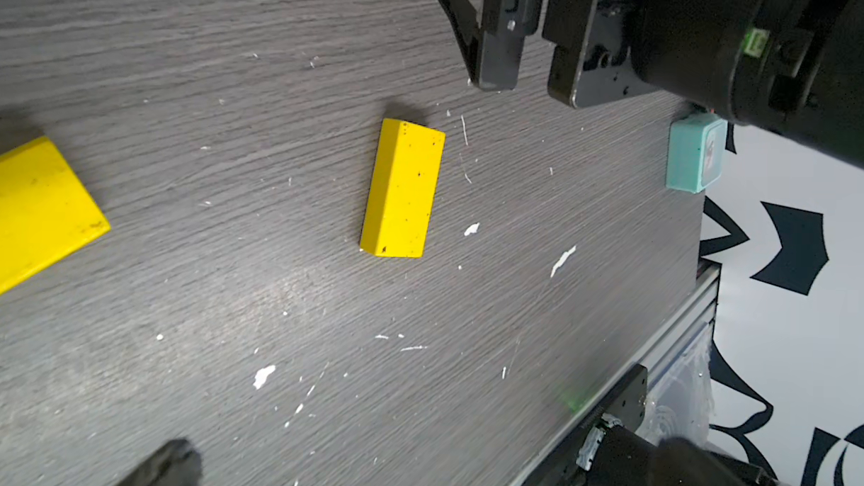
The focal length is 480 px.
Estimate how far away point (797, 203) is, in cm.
53.5
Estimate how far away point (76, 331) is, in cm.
16.0
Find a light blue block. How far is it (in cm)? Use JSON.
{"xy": [700, 132], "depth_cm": 42.9}
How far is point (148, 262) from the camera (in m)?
0.170
